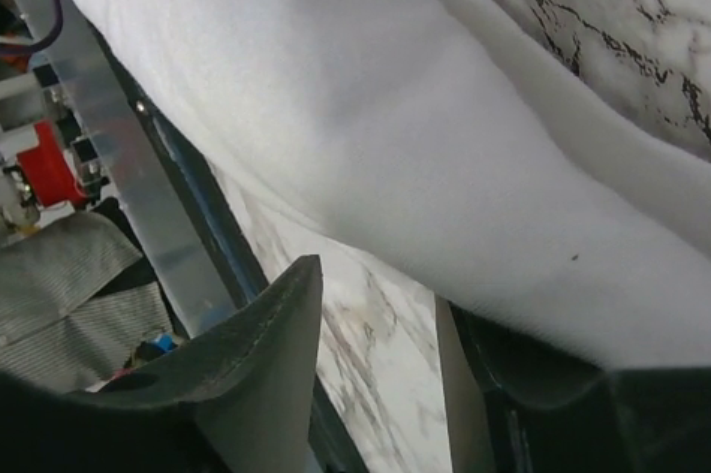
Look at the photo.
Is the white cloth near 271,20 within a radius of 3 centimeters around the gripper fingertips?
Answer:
No
